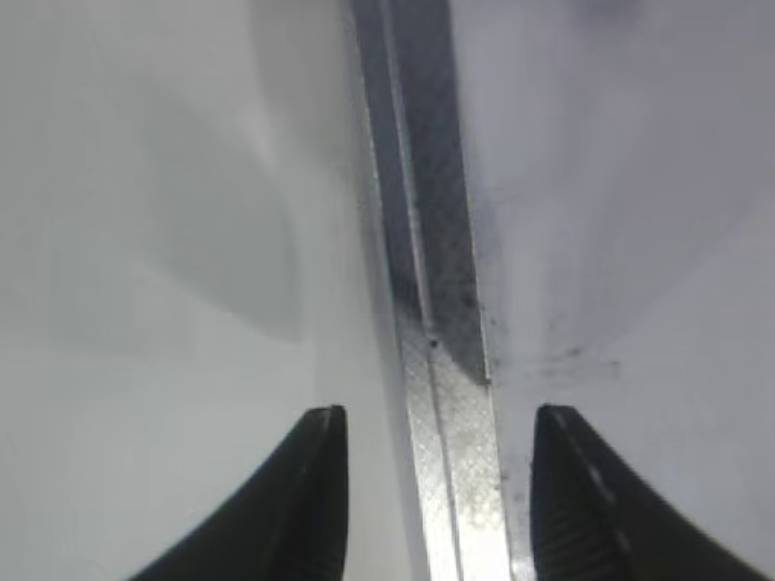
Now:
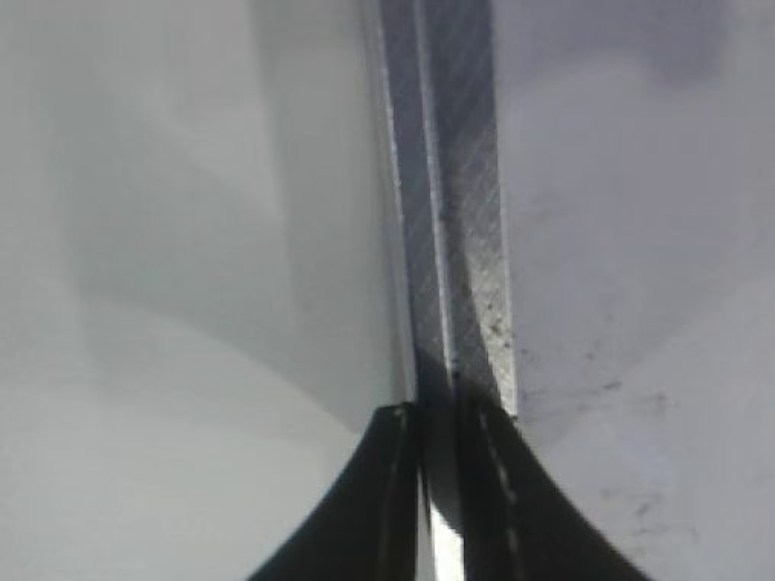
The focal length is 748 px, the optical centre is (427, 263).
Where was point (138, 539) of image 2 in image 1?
[171, 485]
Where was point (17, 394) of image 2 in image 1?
[71, 353]
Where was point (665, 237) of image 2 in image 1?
[625, 213]
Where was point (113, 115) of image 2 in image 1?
[154, 113]
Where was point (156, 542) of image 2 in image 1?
[187, 488]
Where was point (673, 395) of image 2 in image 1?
[639, 355]
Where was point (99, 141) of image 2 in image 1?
[143, 135]
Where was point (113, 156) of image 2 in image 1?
[154, 148]
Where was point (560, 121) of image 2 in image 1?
[529, 113]
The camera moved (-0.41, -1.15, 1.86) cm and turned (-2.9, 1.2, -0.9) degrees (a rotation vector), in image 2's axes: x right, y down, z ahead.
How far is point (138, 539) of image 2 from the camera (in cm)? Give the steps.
In image 1: (171, 485)
Lens distortion: small
Corrected for the turn = (171, 485) rotated by (2.9, -1.2, 0.9) degrees = (154, 442)
Parallax in y = 442 - 539 = -97 px
Pixels from centre = 442 - 263 = 179 px
Depth = (focal length * move down - pixels from centre * move ahead) / parallax = (748 * (-1.15) - 179 * 1.86) / (-97) = (-860.2 - 332.94) / (-97) = -1193.14 / (-97) = 12.3 cm
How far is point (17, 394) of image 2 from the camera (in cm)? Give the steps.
In image 1: (71, 353)
Lens distortion: small
Corrected for the turn = (71, 353) rotated by (2.9, -1.2, 0.9) degrees = (52, 310)
Parallax in y = 310 - 394 = -84 px
Pixels from centre = 310 - 263 = 47 px
Depth = (focal length * move down - pixels from centre * move ahead) / parallax = (748 * (-1.15) - 47 * 1.86) / (-84) = (-860.2 - 87.42) / (-84) = -947.62 / (-84) = 11.3 cm
